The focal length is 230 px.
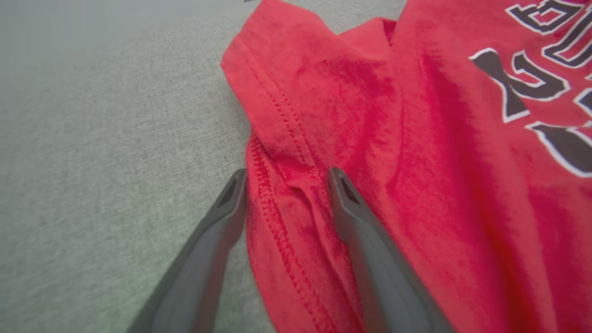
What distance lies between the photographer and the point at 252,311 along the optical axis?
3.02 inches

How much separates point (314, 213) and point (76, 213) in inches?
4.09

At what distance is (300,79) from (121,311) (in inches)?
4.42

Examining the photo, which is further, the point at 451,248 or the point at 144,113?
the point at 144,113

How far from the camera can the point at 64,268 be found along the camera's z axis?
0.274 ft

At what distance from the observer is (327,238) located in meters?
0.085

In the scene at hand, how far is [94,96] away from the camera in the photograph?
142mm

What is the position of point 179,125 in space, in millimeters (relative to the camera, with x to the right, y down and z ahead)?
(-63, -19, 122)

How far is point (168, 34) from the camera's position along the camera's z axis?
0.190 meters

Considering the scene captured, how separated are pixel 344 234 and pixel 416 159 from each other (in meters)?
0.049

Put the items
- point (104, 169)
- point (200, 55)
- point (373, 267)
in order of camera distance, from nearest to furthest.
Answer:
point (373, 267) → point (104, 169) → point (200, 55)

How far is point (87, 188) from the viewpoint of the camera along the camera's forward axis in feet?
0.336

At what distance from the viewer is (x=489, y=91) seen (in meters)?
0.109

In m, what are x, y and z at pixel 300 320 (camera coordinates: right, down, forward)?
(0.002, 0.051, 0.072)

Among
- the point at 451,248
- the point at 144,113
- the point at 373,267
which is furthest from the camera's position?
the point at 144,113

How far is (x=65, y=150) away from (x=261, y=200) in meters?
0.114

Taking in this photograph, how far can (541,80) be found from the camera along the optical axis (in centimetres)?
12.0

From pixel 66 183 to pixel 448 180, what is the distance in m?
0.176

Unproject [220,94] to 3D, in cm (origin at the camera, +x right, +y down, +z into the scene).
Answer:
(-4.5, -4.0, 13.5)

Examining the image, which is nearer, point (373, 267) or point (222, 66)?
point (373, 267)

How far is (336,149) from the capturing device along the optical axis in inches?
3.91

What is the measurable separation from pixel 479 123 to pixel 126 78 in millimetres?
207
